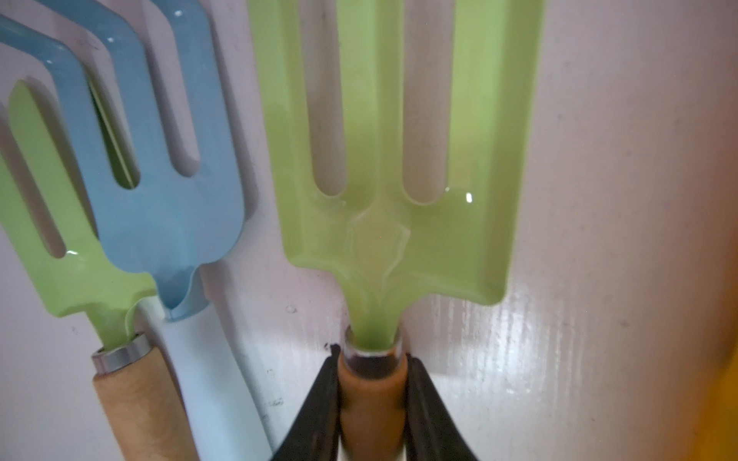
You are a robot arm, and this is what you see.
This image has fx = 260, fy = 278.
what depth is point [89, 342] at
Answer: 13.1 cm
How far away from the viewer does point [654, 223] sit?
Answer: 7.3 cm
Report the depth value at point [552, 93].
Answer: 7.0 cm
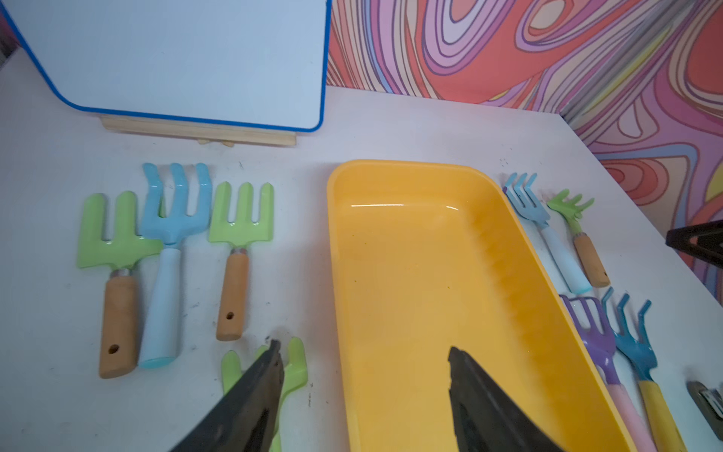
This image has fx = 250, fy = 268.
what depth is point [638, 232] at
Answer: 50.3 cm
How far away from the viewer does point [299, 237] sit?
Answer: 32.0 cm
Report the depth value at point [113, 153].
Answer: 31.8 cm
